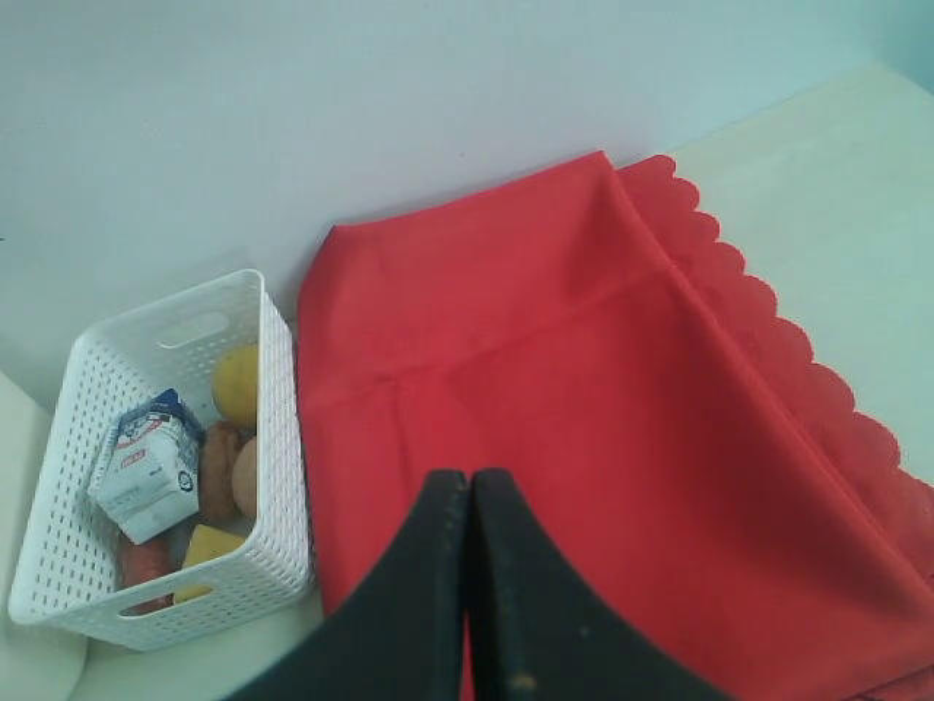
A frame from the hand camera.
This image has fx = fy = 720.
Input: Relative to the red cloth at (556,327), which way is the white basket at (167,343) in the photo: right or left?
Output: Left.
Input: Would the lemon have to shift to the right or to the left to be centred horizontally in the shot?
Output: Right.
